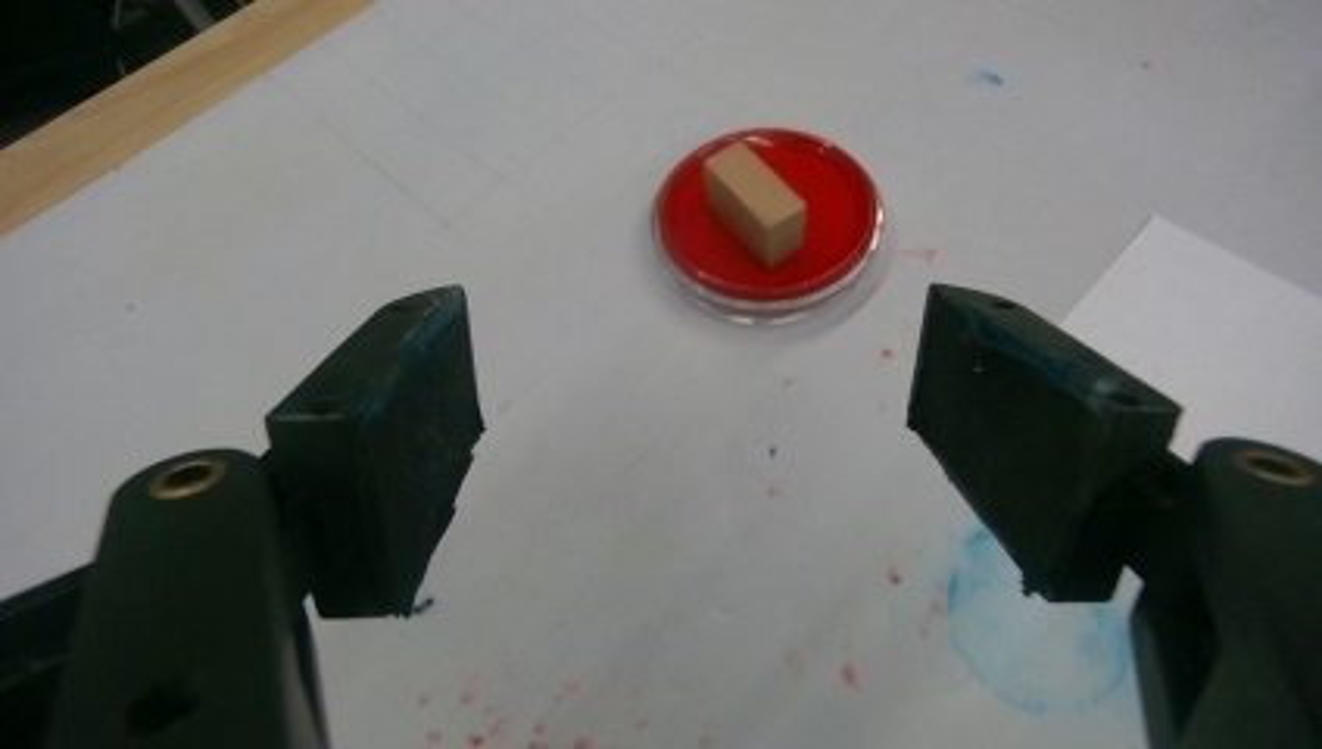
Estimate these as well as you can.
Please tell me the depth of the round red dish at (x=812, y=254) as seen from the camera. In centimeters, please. Somewhere near 22.5 centimeters.
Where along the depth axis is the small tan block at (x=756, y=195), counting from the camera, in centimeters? 20.9 centimeters.
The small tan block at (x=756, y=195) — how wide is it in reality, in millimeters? roughly 22 millimeters
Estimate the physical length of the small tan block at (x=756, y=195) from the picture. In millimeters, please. Around 41 millimeters long.
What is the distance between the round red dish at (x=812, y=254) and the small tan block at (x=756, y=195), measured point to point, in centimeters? I'd say 3.0 centimeters.
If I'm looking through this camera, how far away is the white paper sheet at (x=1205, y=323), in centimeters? About 21.3 centimeters from the camera.
